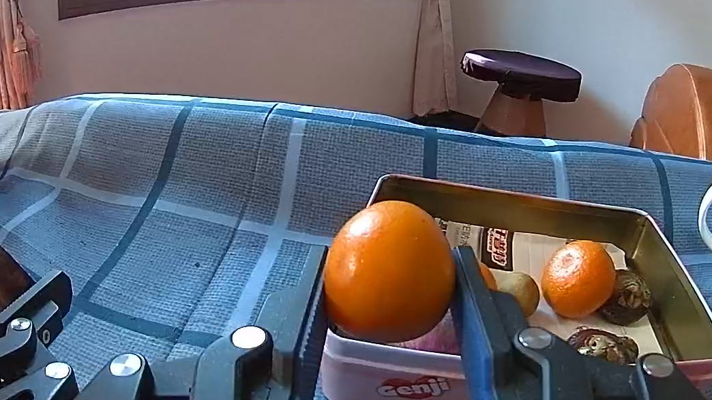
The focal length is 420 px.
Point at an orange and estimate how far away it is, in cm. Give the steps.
Location: (390, 270)
Edge pixels: (324, 271), (455, 271)
Size in pixels = 455 - 324 = 131 px
Physical size ~ 3.2 cm
Depth = focal length * physical size / size in pixels = 420 * 3.2 / 131 = 10.3 cm
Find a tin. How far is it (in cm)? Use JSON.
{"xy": [690, 287], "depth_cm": 18.5}
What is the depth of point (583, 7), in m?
2.087
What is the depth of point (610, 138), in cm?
222.6
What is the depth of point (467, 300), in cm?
9.1
